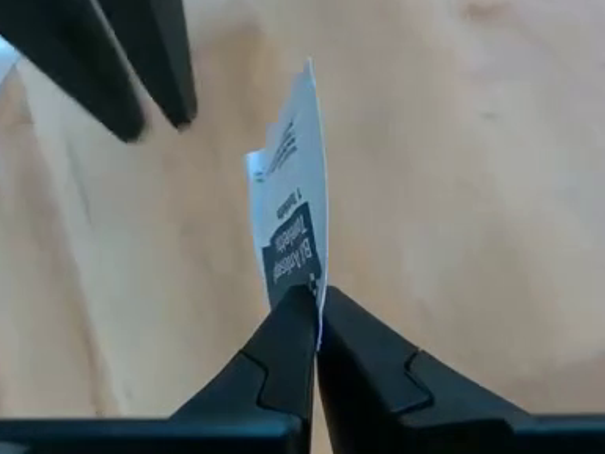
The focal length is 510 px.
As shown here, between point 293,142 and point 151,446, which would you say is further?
point 293,142

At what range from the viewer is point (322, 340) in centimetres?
9.0

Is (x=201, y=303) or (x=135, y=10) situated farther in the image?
(x=201, y=303)

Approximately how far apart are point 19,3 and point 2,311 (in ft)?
0.381

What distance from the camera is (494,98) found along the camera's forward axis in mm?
131

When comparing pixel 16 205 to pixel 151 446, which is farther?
pixel 16 205

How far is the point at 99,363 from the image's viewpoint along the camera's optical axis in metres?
0.159

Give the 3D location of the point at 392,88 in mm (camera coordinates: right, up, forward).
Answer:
(24, 37, 140)

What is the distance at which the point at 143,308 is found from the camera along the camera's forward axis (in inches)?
6.14

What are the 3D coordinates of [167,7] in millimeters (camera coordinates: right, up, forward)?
(-29, 48, 109)

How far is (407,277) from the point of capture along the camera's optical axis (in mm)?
133

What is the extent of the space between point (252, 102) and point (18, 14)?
6.7 centimetres

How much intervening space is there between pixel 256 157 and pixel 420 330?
0.065m

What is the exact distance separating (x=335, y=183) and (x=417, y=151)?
0.91 inches

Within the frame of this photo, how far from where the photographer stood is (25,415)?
166mm

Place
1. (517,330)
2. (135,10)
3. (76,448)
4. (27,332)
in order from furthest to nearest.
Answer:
1. (27,332)
2. (517,330)
3. (135,10)
4. (76,448)

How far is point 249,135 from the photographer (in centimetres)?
15.1

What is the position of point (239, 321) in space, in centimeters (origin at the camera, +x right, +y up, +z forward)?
(-1.8, -2.7, 14.6)

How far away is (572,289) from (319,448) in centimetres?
7.4

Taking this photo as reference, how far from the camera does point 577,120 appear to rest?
0.125m

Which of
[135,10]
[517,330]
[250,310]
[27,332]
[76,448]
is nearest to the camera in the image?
[76,448]

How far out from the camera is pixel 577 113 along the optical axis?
0.125 meters

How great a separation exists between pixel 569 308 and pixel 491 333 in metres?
0.018
